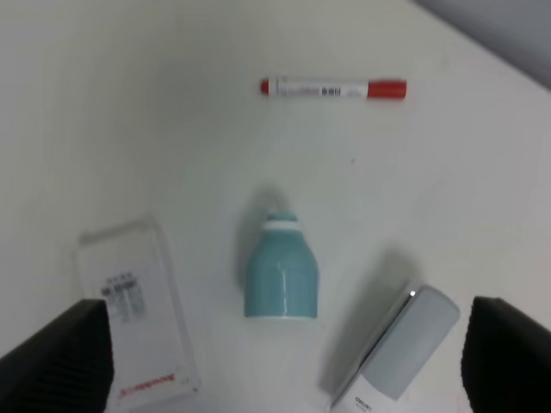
Lateral shift needed to align the end effector with the stapler at pixel (401,353)? Round it. Write numbers in words.
Right nine centimetres.
The pencil sharpener at pixel (282,275): nearer than 46 centimetres to the end effector's fingertips? (Y/N)
Y.
Along the approach direction, how far must the gripper still advance to reach the stapler at pixel (401,353)? Round it. Write numbers in words.
Twenty-three centimetres.
What vertical offset, in the gripper frame, lies between the stapler at pixel (401,353) and the gripper's approach axis? Round it. Write numbers in words.
Down eighteen centimetres.
